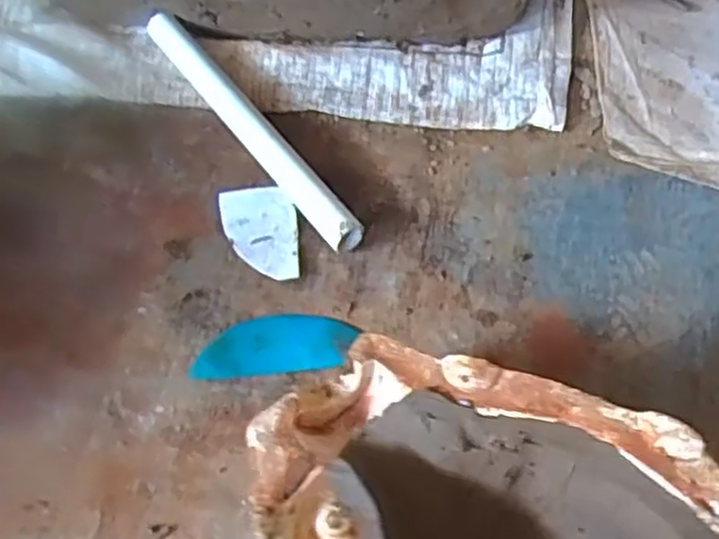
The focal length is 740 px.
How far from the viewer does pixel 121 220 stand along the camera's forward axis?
545 millimetres

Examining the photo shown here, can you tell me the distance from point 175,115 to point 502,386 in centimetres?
35.0

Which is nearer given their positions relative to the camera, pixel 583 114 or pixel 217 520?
pixel 217 520

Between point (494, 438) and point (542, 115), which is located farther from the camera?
point (542, 115)

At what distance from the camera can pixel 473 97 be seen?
0.586 metres

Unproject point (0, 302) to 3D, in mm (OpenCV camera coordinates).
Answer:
(-245, 22, 508)

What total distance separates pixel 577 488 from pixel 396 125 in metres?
0.310

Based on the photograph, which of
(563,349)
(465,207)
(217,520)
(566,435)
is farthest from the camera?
(465,207)

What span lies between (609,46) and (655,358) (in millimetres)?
270

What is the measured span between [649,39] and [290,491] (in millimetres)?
464

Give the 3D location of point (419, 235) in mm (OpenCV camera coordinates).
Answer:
(43, -25, 528)

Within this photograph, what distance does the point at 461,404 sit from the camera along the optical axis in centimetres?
39.3

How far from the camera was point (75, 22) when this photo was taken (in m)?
0.642

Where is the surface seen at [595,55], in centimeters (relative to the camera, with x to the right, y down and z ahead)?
(19.2, -17.5, 60.3)

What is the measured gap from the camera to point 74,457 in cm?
45.8

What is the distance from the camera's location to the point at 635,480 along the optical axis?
14.07 inches

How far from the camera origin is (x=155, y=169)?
22.33 inches

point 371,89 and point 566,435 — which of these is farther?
point 371,89

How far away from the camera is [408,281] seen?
50.9 centimetres

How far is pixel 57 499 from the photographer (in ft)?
1.462

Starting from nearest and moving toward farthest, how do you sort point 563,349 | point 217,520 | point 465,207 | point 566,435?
point 566,435 → point 217,520 → point 563,349 → point 465,207

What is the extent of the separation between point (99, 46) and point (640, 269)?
466 mm

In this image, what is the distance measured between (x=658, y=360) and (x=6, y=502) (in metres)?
0.414
